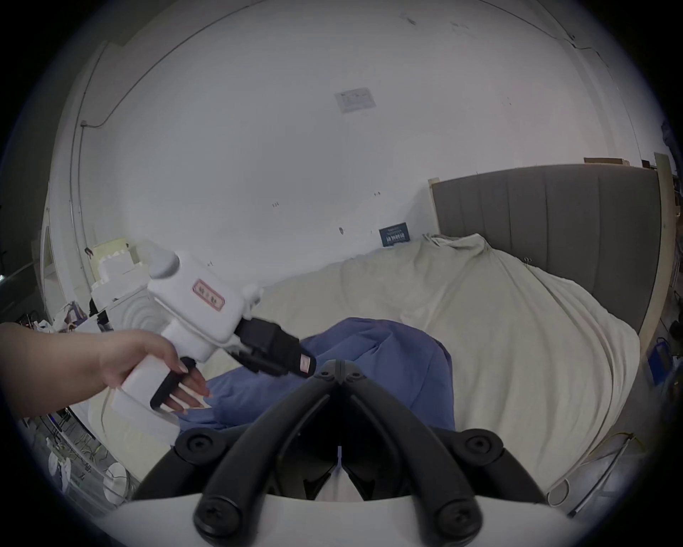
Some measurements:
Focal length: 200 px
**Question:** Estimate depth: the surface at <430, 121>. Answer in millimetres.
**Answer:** 980 mm

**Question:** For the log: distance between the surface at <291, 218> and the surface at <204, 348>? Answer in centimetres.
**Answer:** 109.9 cm

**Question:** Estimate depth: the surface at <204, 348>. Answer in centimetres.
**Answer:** 18.1 cm

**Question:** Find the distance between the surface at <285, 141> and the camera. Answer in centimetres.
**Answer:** 103.5 cm

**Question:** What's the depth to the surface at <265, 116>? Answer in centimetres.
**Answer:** 97.0 cm

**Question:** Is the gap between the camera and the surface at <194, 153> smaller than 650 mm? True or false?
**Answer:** false

